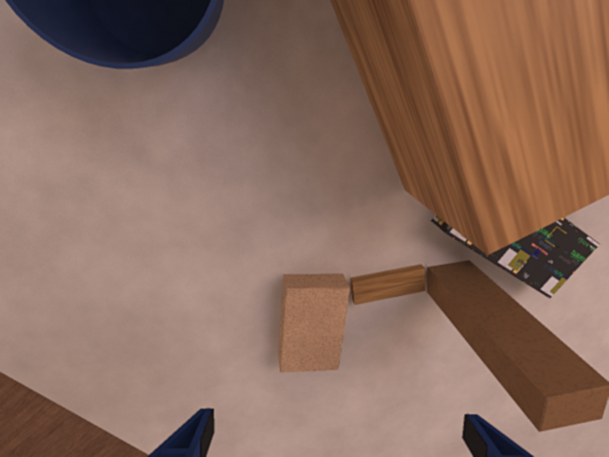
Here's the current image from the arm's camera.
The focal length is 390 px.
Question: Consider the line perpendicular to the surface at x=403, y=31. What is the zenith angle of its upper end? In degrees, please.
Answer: 90

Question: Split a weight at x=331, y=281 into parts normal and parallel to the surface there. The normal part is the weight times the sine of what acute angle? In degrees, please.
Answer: 0

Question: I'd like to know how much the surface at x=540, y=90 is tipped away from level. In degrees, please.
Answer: 0

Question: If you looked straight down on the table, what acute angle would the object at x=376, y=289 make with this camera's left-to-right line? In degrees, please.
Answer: 8

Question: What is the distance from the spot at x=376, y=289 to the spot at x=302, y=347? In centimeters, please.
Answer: 8

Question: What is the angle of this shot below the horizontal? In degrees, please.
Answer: 66

